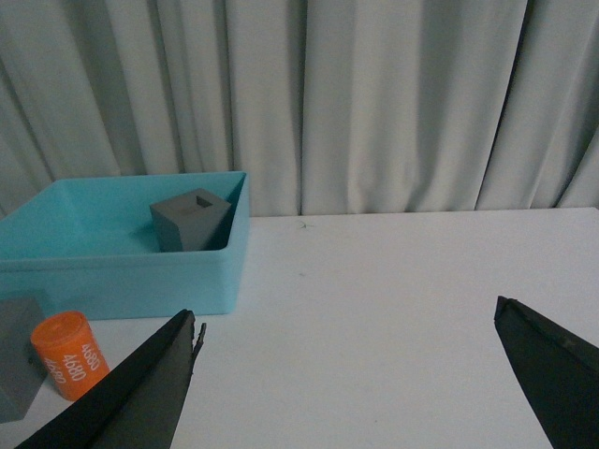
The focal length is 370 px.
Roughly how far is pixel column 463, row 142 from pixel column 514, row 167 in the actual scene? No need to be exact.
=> 11 cm
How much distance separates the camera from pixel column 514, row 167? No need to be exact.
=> 66 cm
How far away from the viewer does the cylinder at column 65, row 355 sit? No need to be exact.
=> 35 cm
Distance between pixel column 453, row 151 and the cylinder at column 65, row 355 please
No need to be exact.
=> 63 cm
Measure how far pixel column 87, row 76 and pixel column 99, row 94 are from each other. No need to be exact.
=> 3 cm
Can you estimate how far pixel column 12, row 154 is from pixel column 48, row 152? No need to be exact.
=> 7 cm
